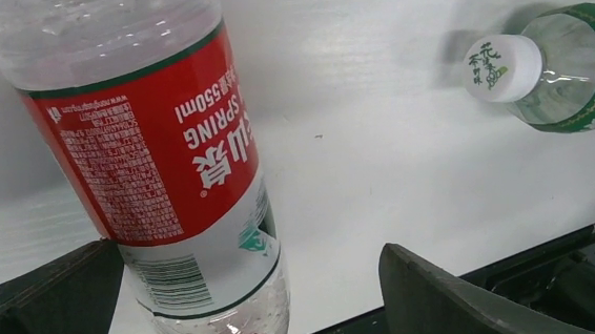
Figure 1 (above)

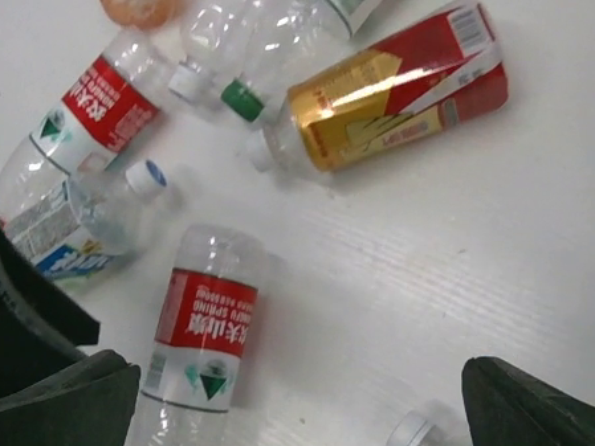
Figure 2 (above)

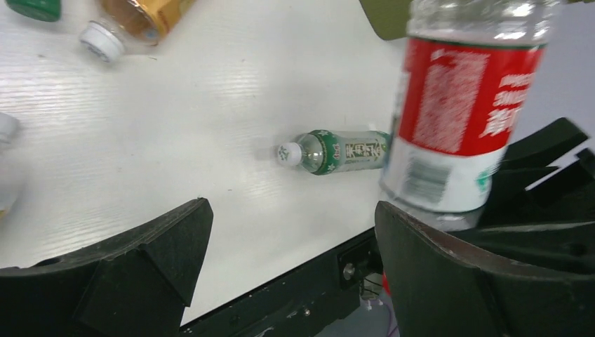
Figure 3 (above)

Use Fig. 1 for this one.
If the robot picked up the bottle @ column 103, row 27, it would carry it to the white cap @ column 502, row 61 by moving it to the right in the frame.
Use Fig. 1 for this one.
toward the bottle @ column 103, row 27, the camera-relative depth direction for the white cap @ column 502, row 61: closer
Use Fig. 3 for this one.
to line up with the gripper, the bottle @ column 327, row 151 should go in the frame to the left.
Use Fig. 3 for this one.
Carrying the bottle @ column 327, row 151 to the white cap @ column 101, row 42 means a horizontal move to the left in the frame.
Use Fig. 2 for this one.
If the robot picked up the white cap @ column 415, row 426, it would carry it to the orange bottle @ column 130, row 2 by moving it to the left in the frame.
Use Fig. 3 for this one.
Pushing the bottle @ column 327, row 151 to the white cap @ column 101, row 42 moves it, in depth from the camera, closer
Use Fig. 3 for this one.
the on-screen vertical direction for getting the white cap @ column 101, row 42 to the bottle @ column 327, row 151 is down
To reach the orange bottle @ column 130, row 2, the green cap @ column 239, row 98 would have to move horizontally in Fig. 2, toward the left.
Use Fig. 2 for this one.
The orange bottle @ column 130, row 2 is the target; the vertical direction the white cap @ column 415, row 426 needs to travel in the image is up.
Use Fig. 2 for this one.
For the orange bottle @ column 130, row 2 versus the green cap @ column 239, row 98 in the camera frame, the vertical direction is up.
